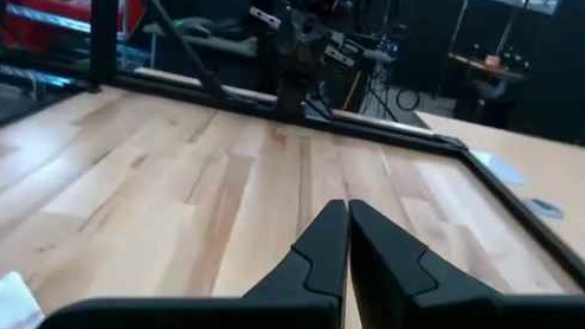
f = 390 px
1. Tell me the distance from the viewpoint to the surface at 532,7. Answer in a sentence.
The range from the camera to the surface at 532,7 is 389.8 centimeters.
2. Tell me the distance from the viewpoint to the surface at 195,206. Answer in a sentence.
The range from the camera to the surface at 195,206 is 42.9 centimeters.
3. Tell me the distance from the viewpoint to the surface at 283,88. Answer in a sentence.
The range from the camera to the surface at 283,88 is 74.8 centimeters.
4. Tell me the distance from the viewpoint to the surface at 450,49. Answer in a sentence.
The range from the camera to the surface at 450,49 is 413.6 centimeters.
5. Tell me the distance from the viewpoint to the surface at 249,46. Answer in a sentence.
The range from the camera to the surface at 249,46 is 119.8 centimeters.
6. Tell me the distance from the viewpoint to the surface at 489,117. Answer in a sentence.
The range from the camera to the surface at 489,117 is 361.9 centimeters.
